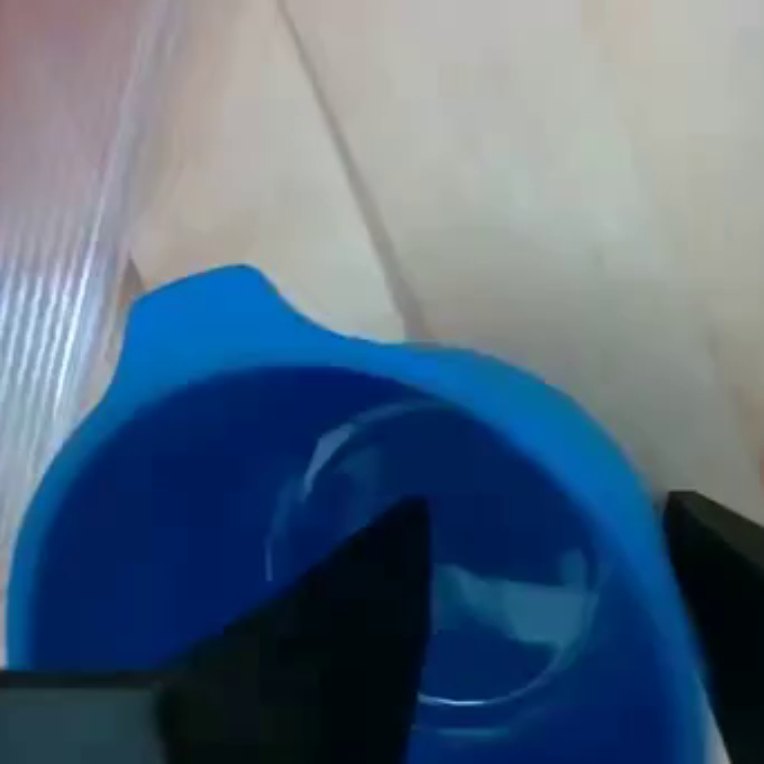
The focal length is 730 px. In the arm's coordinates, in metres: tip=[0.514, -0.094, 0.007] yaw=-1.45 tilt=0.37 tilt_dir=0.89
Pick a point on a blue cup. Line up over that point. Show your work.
Blue cup: at (318, 528)
Spot straight below the gripper: (551, 520)
Gap right in the image ≈ -0.040 m
Gap up in the image ≈ -0.003 m
Image right, in the arm's axes = (cos(yaw), sin(yaw)) = (cos(-1.45), sin(-1.45)) = (0.121, -0.993)
Image up, in the arm's axes = (-sin(yaw), cos(yaw)) = (0.993, 0.121)
Move = gap right · image right + gap up · image up = -0.040 · (0.121, -0.993) + (-0.003) · (0.993, 0.121) = (-0.008, 0.039) m
Target = tip + move = (0.514, -0.094) + (-0.008, 0.039) = (0.506, -0.055) m
Length of the move = √((-0.008)² + 0.039²) = 0.040 m
Lined up before the move (within 0.02 m)? 0.040 ≥ 0.02, so no
